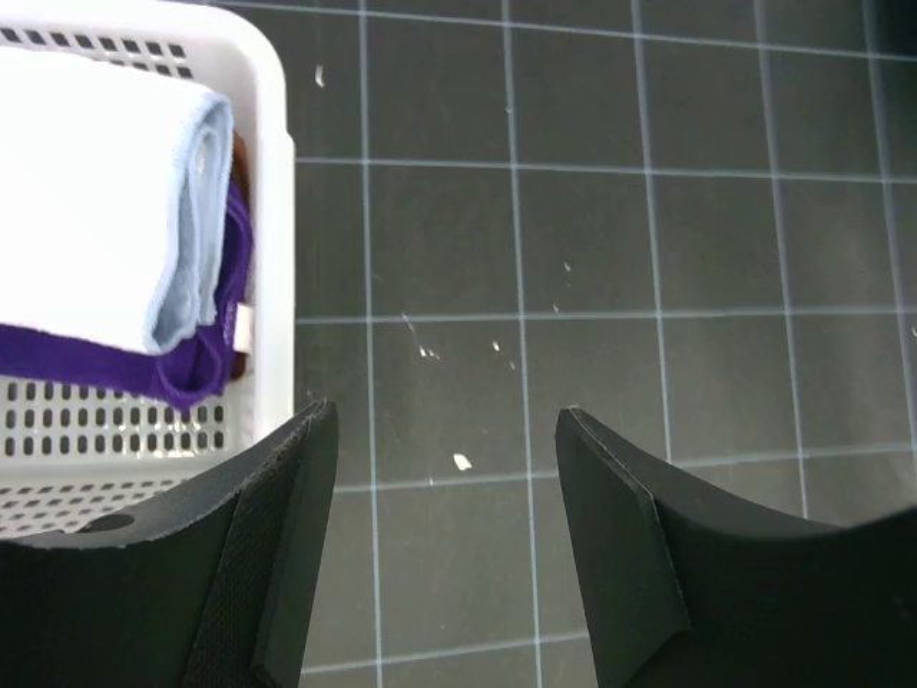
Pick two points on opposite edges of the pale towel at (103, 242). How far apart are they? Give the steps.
Real size ≈ 12.3 cm
Opposite edges: (95, 342), (118, 66)
Size in pixels = √((118 - 95)² + (342 - 66)²) = 277 px
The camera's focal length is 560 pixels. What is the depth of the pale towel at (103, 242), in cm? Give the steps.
Depth = focal length · real size / size in pixels = 560 · 12.3 / 277 = 24.9 cm
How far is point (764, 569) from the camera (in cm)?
5.1
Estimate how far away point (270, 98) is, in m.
0.262
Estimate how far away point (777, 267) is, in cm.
43.1
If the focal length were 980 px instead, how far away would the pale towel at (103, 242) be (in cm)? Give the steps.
Depth = focal length · real size / size in pixels = 980 · 12.3 / 277 = 43.5 cm
